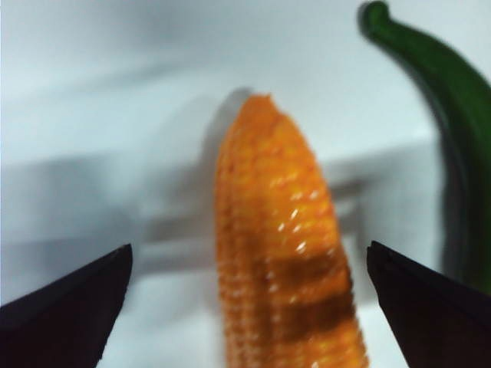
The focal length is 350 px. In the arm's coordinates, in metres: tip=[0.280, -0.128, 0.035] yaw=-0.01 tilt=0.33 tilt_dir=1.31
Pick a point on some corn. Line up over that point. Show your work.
Corn: pixel (284, 261)
Spot straight below the gripper: (251, 254)
Error right in the picture ≈ 0.008 m
Error up in the picture ≈ 0.004 m
Picture right, in the arm's axes = (cos(yaw), sin(yaw)) = (cos(-0.01), sin(-0.01)) = (1.000, -0.010)
Picture up, in the arm's axes = (-sin(yaw), cos(yaw)) = (0.010, 1.000)
Move = error right · picture right + error up · picture up = 0.008 · (1.000, -0.010) + 0.004 · (0.010, 1.000) = (0.008, 0.004) m
New position = tip + move = (0.280, -0.128) + (0.008, 0.004) = (0.288, -0.124) m
Distance to move = √(0.008² + 0.004²) = 0.009 m
Already lined up (within 0.02 m)? 0.009 < 0.02, so yes
